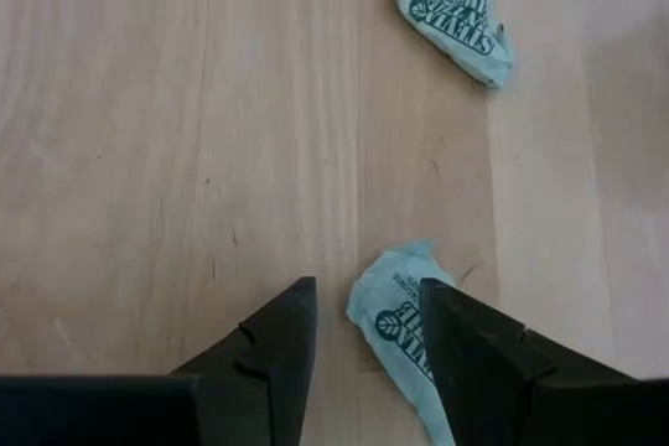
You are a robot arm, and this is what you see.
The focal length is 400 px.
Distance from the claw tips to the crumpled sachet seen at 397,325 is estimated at 14 millimetres.
